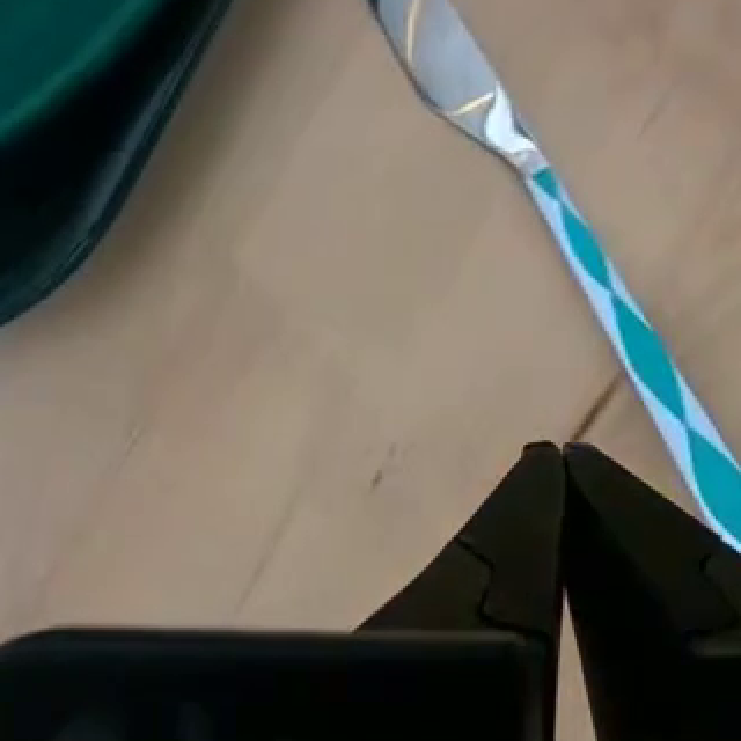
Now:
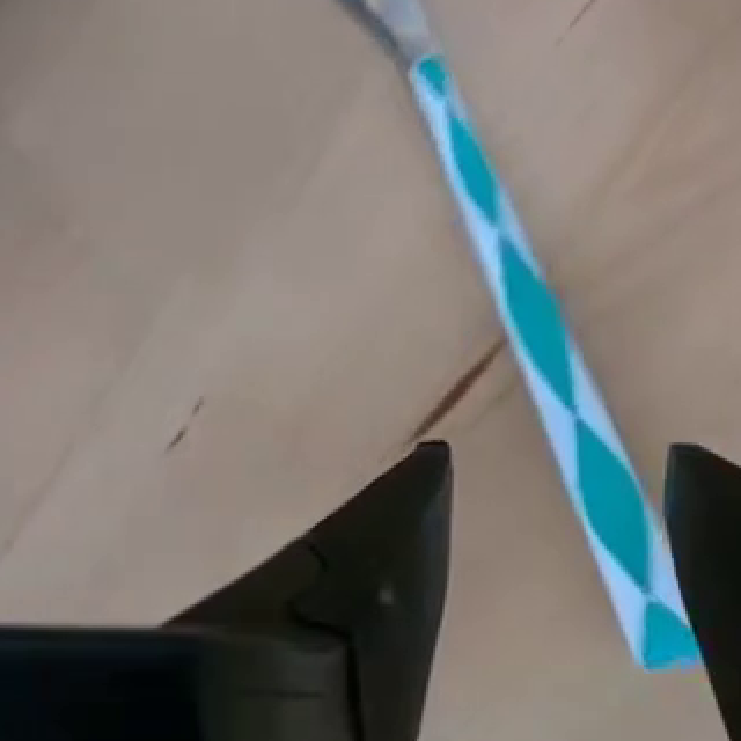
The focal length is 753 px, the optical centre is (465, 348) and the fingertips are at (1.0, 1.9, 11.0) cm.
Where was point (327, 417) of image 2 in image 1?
[491, 449]
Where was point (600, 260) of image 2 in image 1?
[691, 305]
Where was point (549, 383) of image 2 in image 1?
[663, 402]
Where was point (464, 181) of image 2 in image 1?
[578, 258]
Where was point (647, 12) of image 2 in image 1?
[701, 112]
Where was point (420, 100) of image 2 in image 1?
[538, 202]
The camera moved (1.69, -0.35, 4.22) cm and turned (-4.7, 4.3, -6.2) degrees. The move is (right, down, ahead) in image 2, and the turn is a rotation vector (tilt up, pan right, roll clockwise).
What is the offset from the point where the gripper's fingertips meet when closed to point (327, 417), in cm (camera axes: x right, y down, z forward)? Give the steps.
Match in image 1: (491, 449)
Lens distortion: small
Without the rotation = (491, 449) rotated by (4.7, -4.3, 6.2) degrees = (427, 386)
Shift in x = 427 - 327 = 100 px
Pixels from centre = 427 - 465 = -38 px
Depth = (focal length · move right - pixels from centre · move ahead) / shift = (753 · 1.69 - (-38) · 4.22) / 100 = (1272.57 - (-160.36)) / 100 = 1432.93 / 100 = 14.3 cm
Right of the camera = (x - centre x) · depth / focal length = (327 - 465) · 14.3 / 753 = -2.6 cm
Down from the camera = (y - centre y) · depth / focal length = (417 - 348) · 14.3 / 753 = 1.3 cm
From the fingertips = (right, down, depth) - fingertips = (-2.6, 1.3, 14.3) - (1.0, 1.9, 11.0) = (-3.6, -0.6, 3.3) cm
Between the fingers? no
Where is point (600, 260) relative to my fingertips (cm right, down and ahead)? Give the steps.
Match in image 1: (691, 305)
Lens distortion: small
Without the rotation = (691, 305) rotated by (4.7, -4.3, 6.2) degrees = (639, 266)
Shift in x = 639 - 600 = 39 px
Pixels from centre = 639 - 465 = 174 px
Depth = (focal length · move right - pixels from centre · move ahead) / shift = (753 · 1.69 - 174 · 4.22) / 39 = (1272.57 - 734.28) / 39 = 538.29 / 39 = 13.8 cm
Right of the camera = (x - centre x) · depth / focal length = (600 - 465) · 13.8 / 753 = 2.5 cm
Down from the camera = (y - centre y) · depth / focal length = (260 - 348) · 13.8 / 753 = -1.6 cm
From the fingertips = (right, down, depth) - fingertips = (2.5, -1.6, 13.8) - (1.0, 1.9, 11.0) = (1.5, -3.5, 2.8) cm
Between the fingers? no
